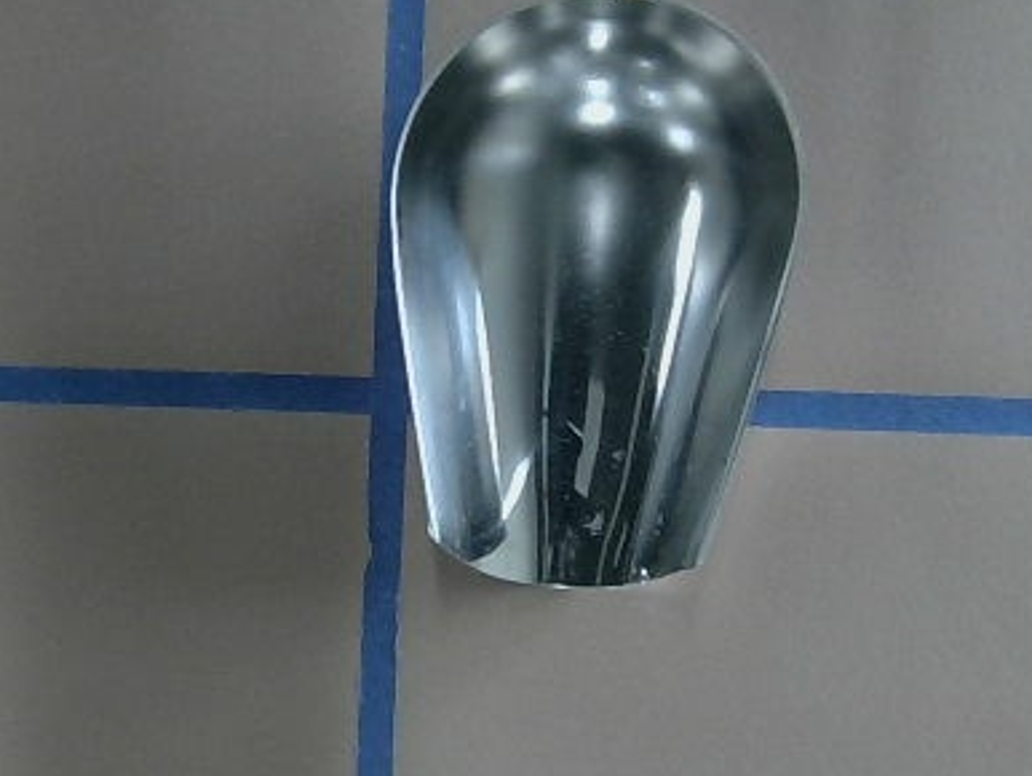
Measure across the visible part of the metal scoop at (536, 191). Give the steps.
Physical size ≈ 9.7 cm
Edges: (391, 191), (798, 191)
Size in the image = 798 − 391 = 407 px
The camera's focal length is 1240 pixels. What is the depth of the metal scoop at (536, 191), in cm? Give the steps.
Depth = focal length × physical size / size in the image = 1240 × 9.7 / 407 = 29.6 cm
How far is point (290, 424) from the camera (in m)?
0.338
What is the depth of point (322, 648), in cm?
33.7
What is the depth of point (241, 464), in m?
0.339
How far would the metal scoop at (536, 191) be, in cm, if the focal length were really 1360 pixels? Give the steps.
Depth = focal length × physical size / size in the image = 1360 × 9.7 / 407 = 32.4 cm
